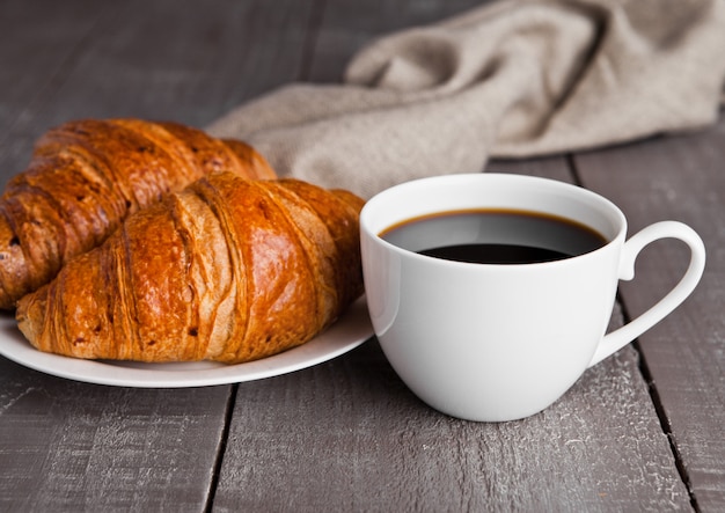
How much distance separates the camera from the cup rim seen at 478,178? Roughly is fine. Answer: Estimated at 522 millimetres.
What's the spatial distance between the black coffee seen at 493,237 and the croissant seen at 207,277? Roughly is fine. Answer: Somewhere around 99 millimetres.
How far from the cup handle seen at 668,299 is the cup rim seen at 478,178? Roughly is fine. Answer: It's about 80 millimetres.
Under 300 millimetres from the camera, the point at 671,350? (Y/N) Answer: N.
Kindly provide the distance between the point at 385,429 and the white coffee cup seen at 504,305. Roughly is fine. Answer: Best guess: 63 millimetres.
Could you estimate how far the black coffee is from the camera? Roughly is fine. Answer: 507 millimetres from the camera.
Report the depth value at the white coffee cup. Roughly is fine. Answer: Maybe 459 millimetres.
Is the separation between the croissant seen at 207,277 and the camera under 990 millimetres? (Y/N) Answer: Y.
